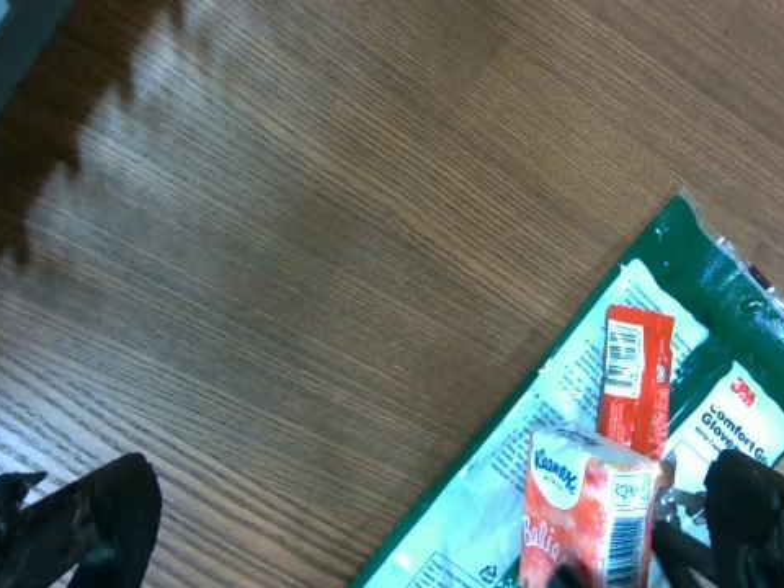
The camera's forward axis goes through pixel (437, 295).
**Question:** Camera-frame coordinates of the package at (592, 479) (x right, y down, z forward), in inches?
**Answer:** (2.2, 2.6, 7.4)

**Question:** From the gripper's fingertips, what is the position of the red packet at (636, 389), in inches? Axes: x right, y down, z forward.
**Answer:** (3.4, 0.3, 5.2)

